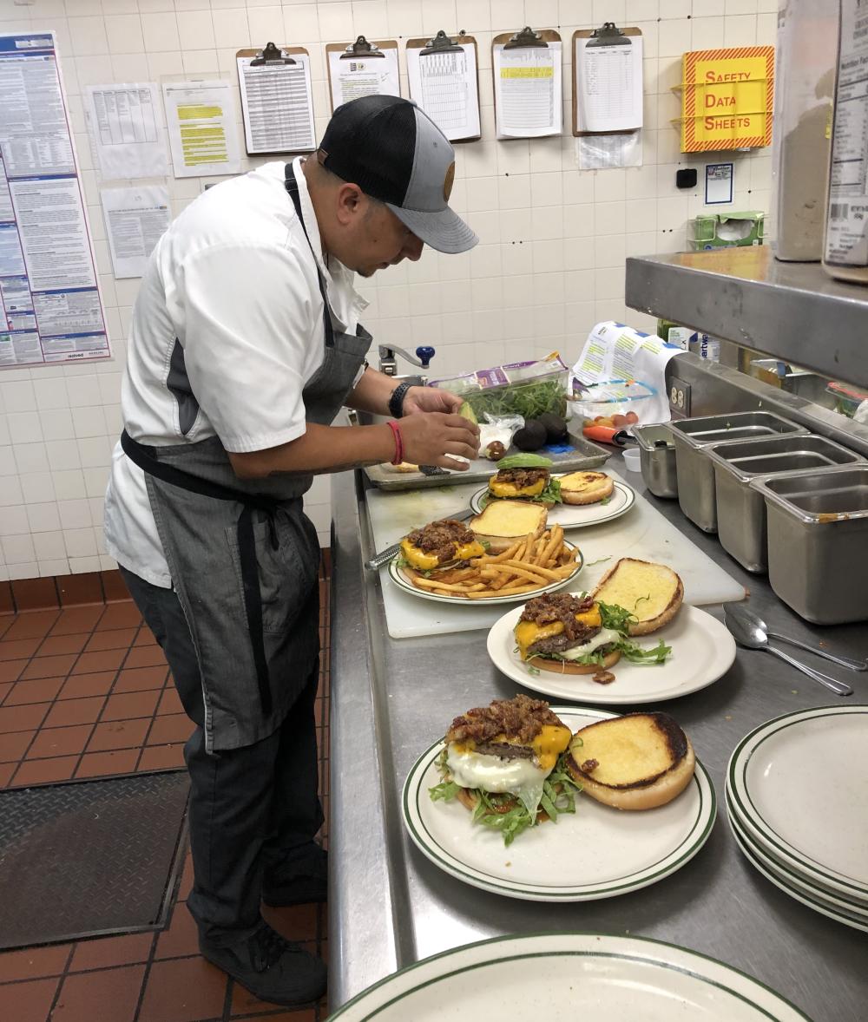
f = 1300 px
What's farther from the viewpoint: the gray trucker cap @ 397,166 or the white plate with green stripe @ 562,844?
Answer:
It would be the gray trucker cap.
From the image, estimate how long the gray trucker cap @ 397,166 really is.
Answer:
Roughly 0.26 m.
how far is it the gray trucker cap @ 397,166 to the white plate with green stripe @ 562,844
Answer:
Roughly 0.94 m.
What is the length of the white plate with green stripe @ 562,844 at its widest or tallest, whichever is longer?
Answer:
Somewhere around 0.29 m.
